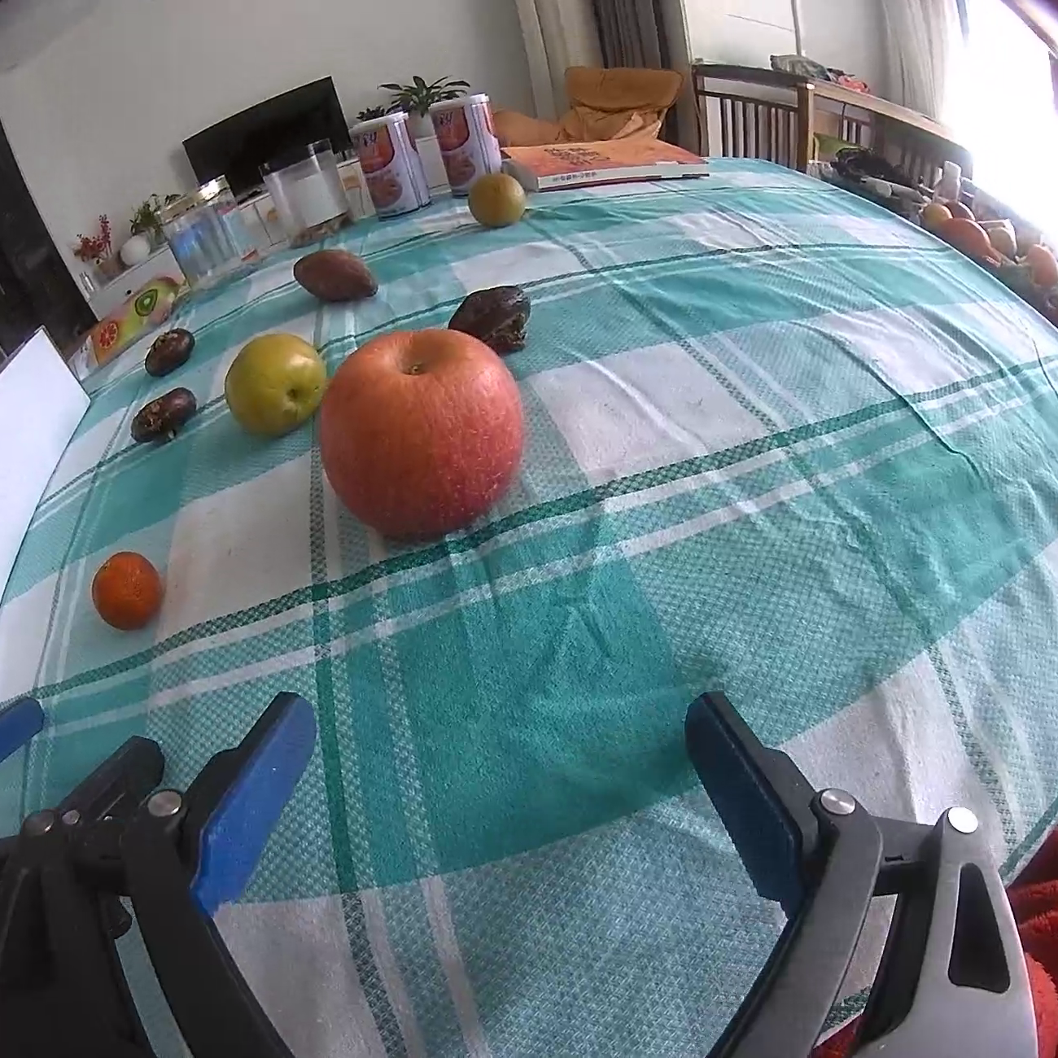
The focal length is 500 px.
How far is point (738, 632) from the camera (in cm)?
12.7
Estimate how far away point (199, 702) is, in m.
0.143
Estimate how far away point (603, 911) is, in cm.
9.2
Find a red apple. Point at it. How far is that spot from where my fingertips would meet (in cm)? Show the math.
Where the fingertips would meet: at (501, 697), depth ≈ 12.9 cm
Red apple: at (421, 432), depth ≈ 13.2 cm
Forward = object depth - fingertip depth = 13.2 - 12.9 = 0.3 cm
Right of the fingertips ≈ -2.2 cm
Down from the fingertips ≈ -7.1 cm
Total distance = √(forward² + right² + down²) = √(0.3² + (-2.2)² + (-7.1)²) = 7.4 cm
